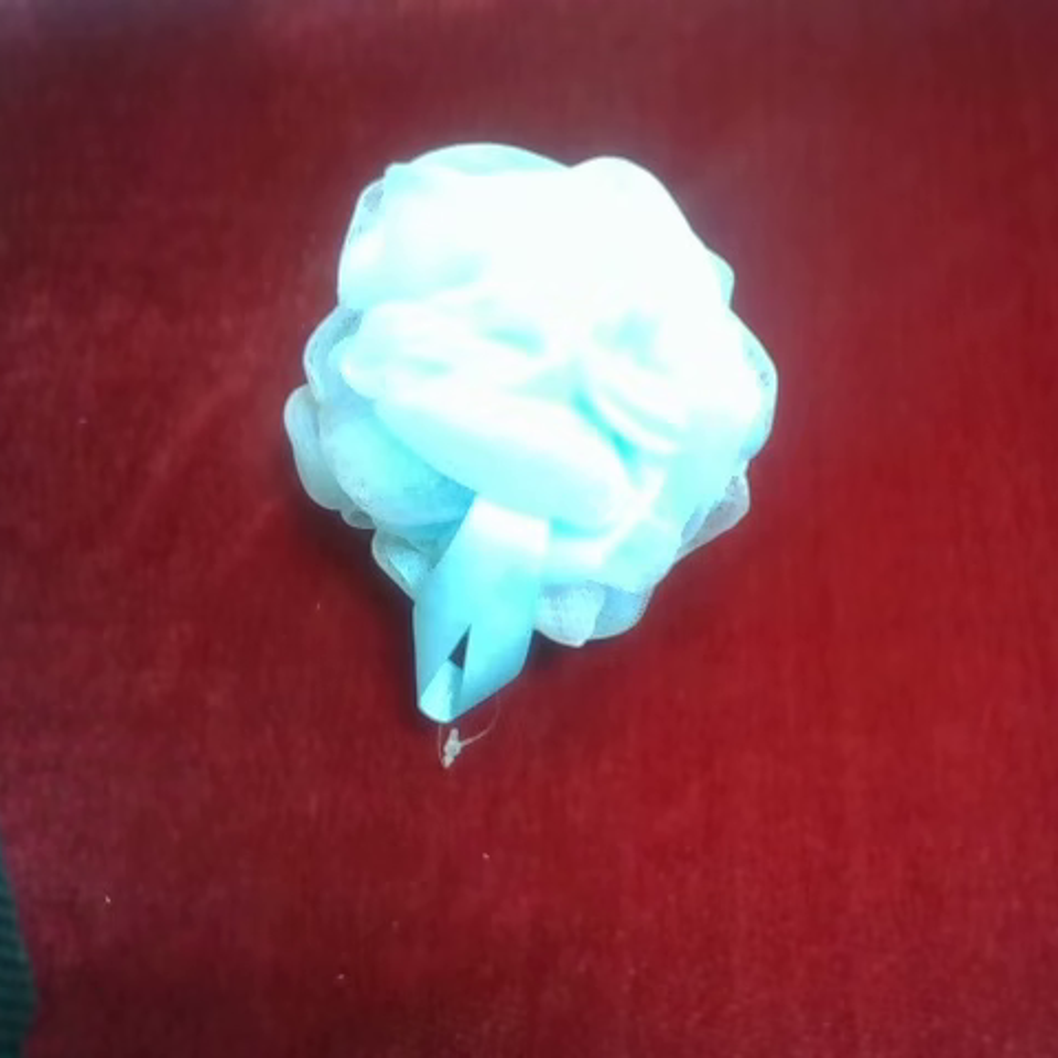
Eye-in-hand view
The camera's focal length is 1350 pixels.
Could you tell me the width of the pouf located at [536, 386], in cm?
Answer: 13.8 cm
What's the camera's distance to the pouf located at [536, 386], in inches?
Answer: 13.3 in
